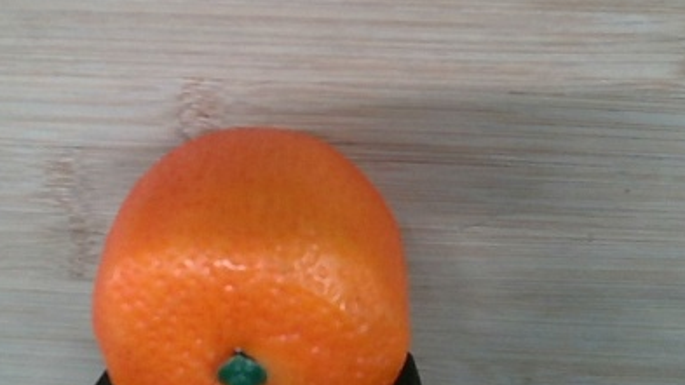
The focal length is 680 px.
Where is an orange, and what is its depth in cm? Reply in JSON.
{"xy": [253, 310], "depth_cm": 12.1}
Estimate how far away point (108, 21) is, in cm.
15.9
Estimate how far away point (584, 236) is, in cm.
17.2
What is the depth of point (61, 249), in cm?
17.9
